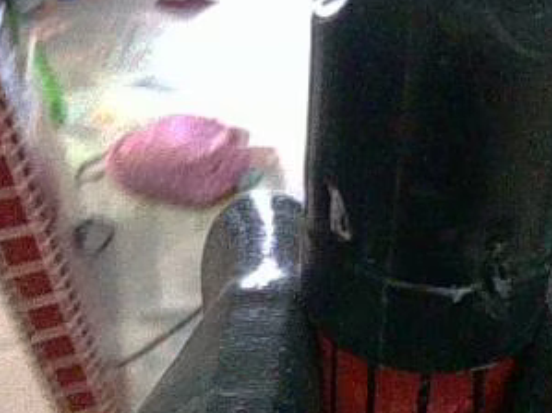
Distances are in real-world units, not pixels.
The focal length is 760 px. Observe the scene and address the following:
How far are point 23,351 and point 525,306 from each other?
3.070 ft

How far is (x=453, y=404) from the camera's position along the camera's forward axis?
0.224 feet

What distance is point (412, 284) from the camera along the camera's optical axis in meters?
0.06

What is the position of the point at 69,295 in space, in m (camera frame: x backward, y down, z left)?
(-0.904, 0.105, 0.241)

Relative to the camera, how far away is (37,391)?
0.96 metres

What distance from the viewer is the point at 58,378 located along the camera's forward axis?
952 mm

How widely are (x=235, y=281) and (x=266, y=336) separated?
1.1 centimetres

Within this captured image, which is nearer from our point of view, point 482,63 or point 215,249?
point 482,63

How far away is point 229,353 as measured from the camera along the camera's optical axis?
0.07 meters

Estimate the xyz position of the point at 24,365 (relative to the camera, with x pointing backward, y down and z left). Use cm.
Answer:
(-93.9, 19.5, 30.4)

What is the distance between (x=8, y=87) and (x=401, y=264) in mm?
809

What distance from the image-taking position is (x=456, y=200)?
5.8cm

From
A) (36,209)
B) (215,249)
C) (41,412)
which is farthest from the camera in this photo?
(41,412)

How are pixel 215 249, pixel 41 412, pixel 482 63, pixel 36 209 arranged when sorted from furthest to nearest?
pixel 41 412 → pixel 36 209 → pixel 215 249 → pixel 482 63

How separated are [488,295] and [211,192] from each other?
4.831 ft

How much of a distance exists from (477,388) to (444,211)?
0.02m

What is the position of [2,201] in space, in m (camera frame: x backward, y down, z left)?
(-0.820, -0.005, 0.287)

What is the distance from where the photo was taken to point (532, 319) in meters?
0.07

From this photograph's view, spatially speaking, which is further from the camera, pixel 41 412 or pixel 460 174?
pixel 41 412

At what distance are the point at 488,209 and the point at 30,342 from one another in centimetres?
92.9

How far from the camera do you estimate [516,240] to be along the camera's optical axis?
0.198 ft

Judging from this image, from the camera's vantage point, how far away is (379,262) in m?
0.06

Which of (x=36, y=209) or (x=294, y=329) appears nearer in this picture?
(x=294, y=329)
